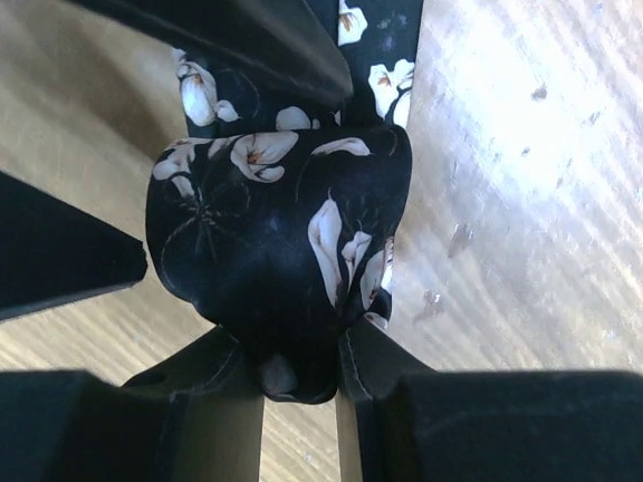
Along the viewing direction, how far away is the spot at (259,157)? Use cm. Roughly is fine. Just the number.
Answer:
9
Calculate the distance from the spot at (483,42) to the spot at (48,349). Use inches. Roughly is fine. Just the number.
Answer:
8
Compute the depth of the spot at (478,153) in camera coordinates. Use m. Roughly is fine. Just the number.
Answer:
0.13
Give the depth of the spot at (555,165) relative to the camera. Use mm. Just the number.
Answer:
130
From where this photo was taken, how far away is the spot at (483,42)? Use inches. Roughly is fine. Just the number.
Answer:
5
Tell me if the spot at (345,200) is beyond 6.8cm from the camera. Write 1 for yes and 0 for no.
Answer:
1
